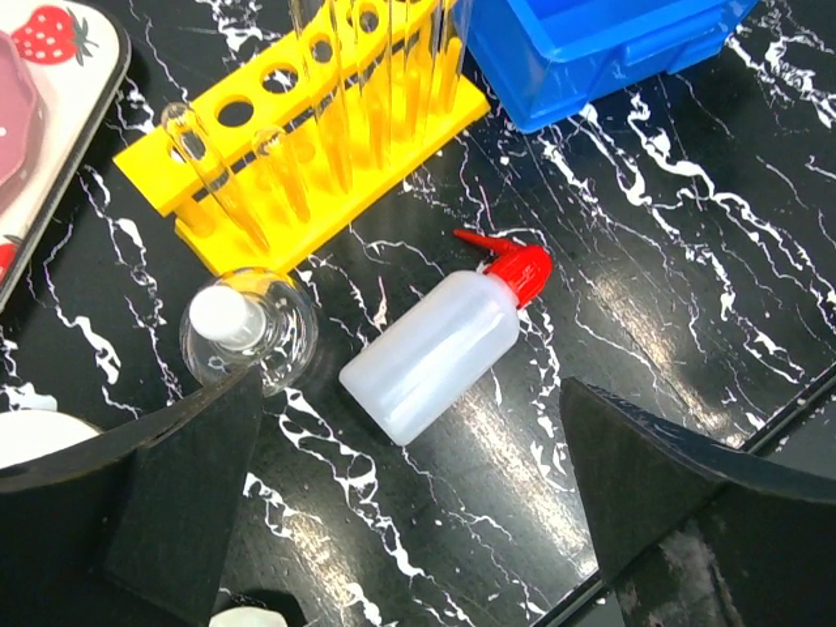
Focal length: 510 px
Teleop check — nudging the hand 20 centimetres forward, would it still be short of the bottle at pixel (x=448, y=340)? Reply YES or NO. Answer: NO.
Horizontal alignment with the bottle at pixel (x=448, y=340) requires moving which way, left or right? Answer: The bottle at pixel (x=448, y=340)? right.
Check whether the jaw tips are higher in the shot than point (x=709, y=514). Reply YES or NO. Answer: YES.
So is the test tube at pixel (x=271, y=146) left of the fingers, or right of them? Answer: That's left.
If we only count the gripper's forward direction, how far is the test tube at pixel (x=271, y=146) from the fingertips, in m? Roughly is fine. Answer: Roughly 0.15 metres ahead of the tips.
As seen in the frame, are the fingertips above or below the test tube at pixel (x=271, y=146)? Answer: The fingertips appear below the test tube at pixel (x=271, y=146) in the frame.
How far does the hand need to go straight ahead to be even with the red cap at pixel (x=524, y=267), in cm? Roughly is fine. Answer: 15 centimetres ahead.
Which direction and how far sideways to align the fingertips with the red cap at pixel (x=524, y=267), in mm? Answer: Around 65 millimetres right.
